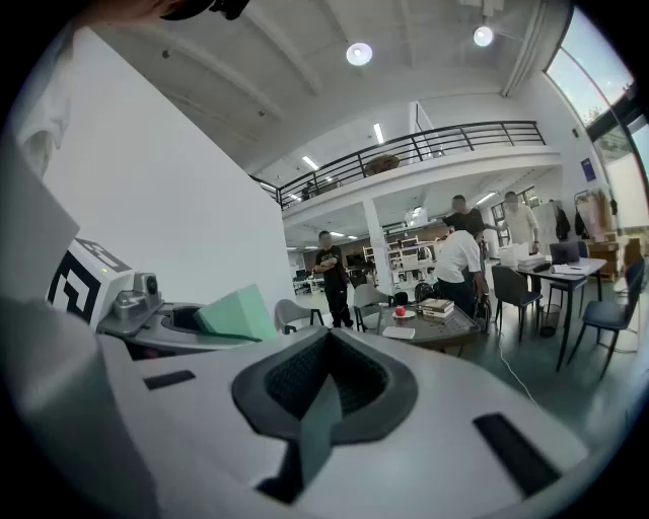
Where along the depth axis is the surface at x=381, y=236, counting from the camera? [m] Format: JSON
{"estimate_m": 3.04}
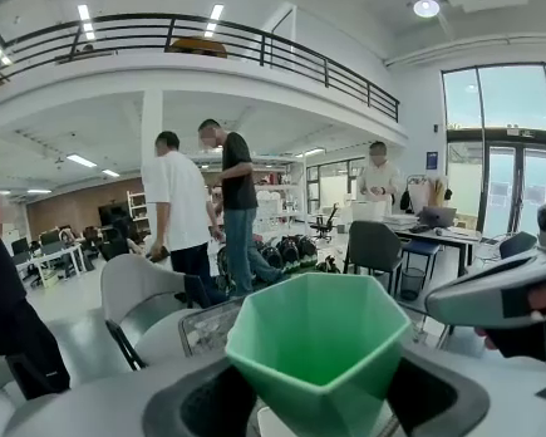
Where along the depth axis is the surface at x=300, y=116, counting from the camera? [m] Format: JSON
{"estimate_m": 3.04}
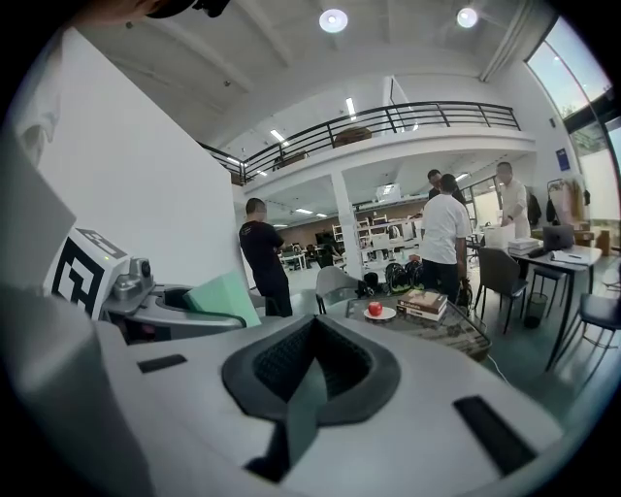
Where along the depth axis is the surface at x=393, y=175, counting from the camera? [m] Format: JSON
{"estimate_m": 3.44}
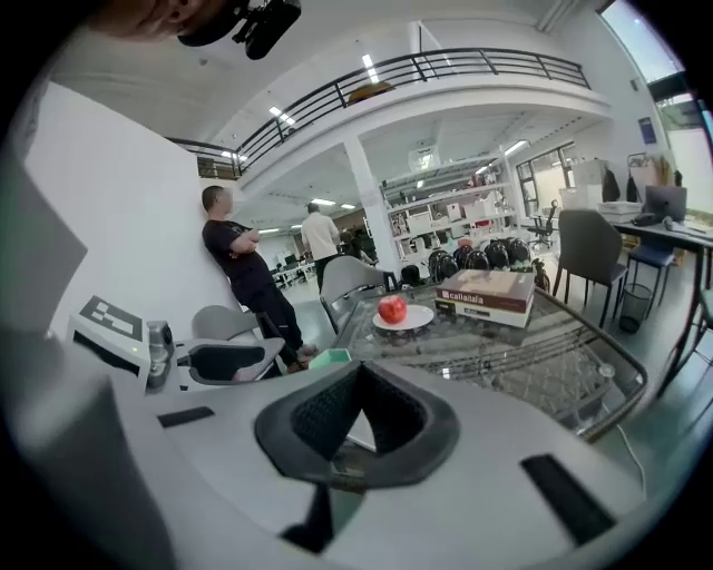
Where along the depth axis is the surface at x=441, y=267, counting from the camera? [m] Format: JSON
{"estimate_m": 1.83}
